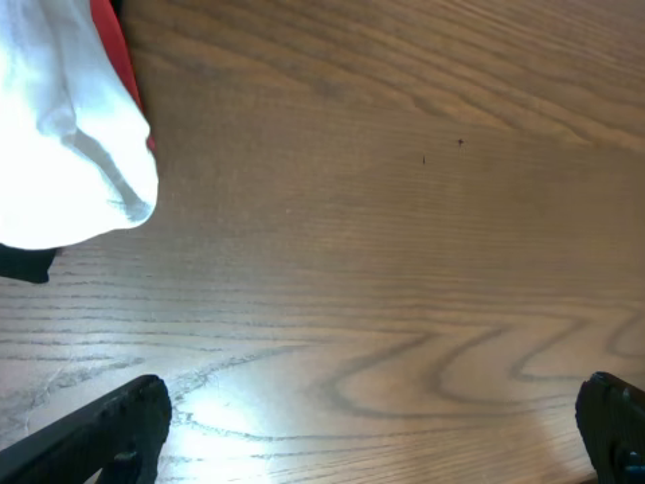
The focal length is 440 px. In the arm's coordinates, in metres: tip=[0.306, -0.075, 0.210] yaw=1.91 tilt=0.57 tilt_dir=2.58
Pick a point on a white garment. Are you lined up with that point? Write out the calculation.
White garment: at (51, 174)
Spot straight below the gripper: (222, 256)
Offset right in the picture ≈ -0.076 m
Offset up in the picture ≈ 0.050 m
Picture right, in the arm's axes = (cos(yaw), sin(yaw)) = (cos(1.91), sin(1.91)) = (-0.333, 0.943)
Picture up, in the arm's axes = (-sin(yaw), cos(yaw)) = (-0.943, -0.333)
Move = offset right · picture right + offset up · picture up = -0.076 · (-0.333, 0.943) + 0.050 · (-0.943, -0.333) = (-0.022, -0.088) m
Target = tip + move = (0.306, -0.075) + (-0.022, -0.088) = (0.284, -0.163) m
Length of the move = √((-0.022)² + (-0.088)²) = 0.091 m
Lined up (within 0.02 m)? 0.091 ≥ 0.02, so no
